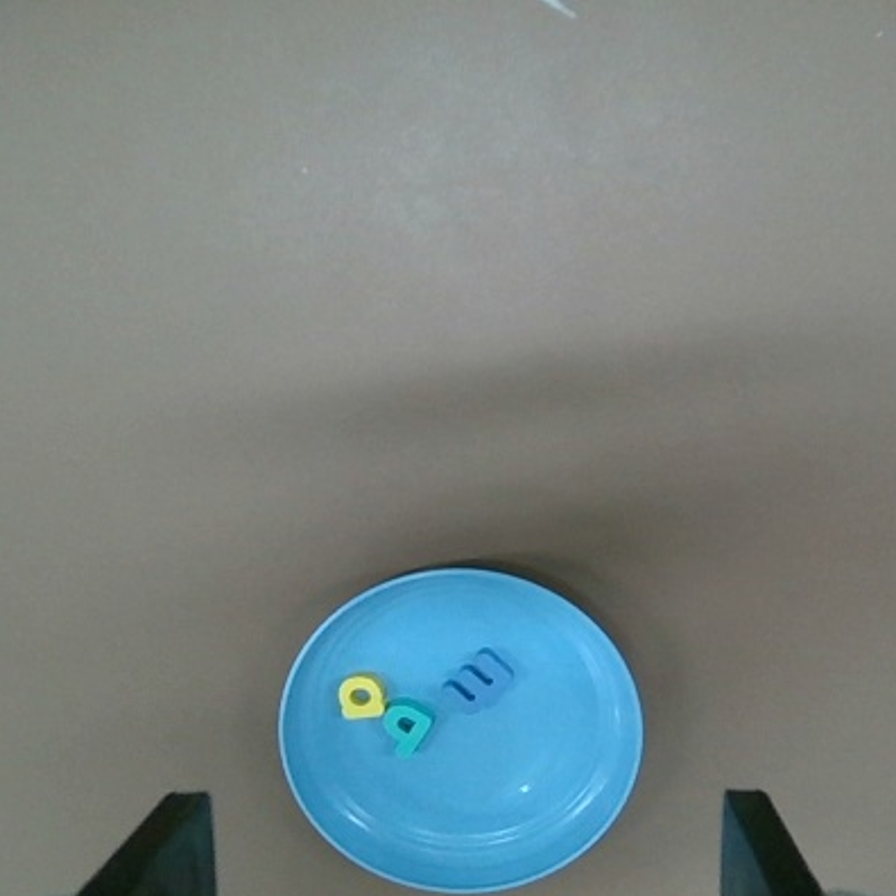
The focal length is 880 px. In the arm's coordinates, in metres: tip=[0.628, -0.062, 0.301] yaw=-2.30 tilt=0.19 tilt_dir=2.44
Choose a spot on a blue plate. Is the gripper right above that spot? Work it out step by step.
Blue plate: pixel (541, 813)
Going straight down, the gripper lands at: (501, 437)
Gap right in the picture: about 0.018 m
Gap up in the picture: about -0.218 m
Picture right, in the arm's axes = (cos(yaw), sin(yaw)) = (cos(-2.30), sin(-2.30)) = (-0.666, -0.746)
Picture up, in the arm's axes = (-sin(yaw), cos(yaw)) = (0.746, -0.666)
Move = gap right * picture right + gap up * picture up = 0.018 * (-0.666, -0.746) + (-0.218) * (0.746, -0.666) = (-0.175, 0.132) m
New position = tip + move = (0.628, -0.062) + (-0.175, 0.132) = (0.453, 0.070) m
Distance to move = sqrt((-0.175)^2 + 0.132^2) = 0.219 m
Lined up (within 0.02 m)? 0.219 >= 0.02, so no
